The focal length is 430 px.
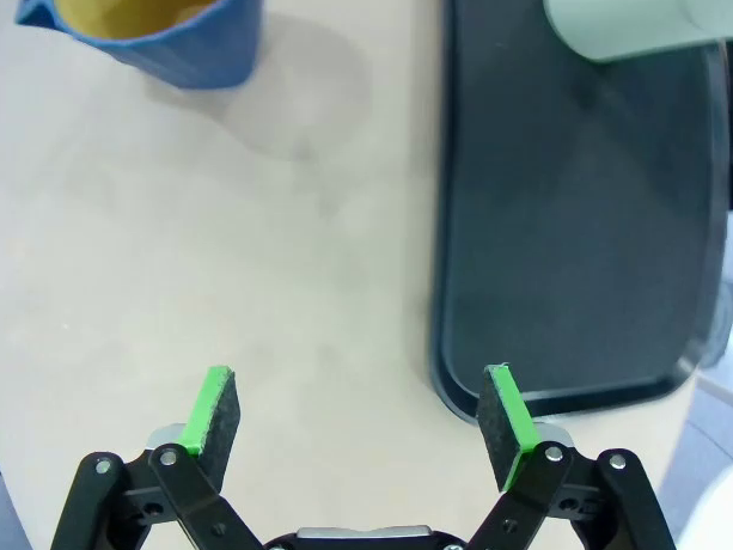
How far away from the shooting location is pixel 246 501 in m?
0.259

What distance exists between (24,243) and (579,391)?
0.387 meters

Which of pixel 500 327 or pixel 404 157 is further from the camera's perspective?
pixel 500 327

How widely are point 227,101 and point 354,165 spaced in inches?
3.10

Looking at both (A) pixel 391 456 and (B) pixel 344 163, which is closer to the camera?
(B) pixel 344 163

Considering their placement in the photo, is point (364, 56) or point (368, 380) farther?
point (368, 380)

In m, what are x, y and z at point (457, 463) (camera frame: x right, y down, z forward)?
(0.064, 0.132, 0.280)

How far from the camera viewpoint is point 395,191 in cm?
23.8

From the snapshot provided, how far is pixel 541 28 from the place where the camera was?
9.02 inches

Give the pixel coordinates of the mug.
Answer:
[156,30]

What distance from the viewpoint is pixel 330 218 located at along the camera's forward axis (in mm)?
235

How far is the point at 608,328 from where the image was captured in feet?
0.908

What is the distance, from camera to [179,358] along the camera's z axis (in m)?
0.235

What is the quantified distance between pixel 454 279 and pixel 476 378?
67 millimetres

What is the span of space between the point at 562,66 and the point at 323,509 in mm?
338

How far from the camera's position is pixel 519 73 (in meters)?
0.233

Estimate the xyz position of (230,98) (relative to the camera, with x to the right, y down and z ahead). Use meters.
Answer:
(-0.074, -0.096, 0.213)

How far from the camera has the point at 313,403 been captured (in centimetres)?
25.4
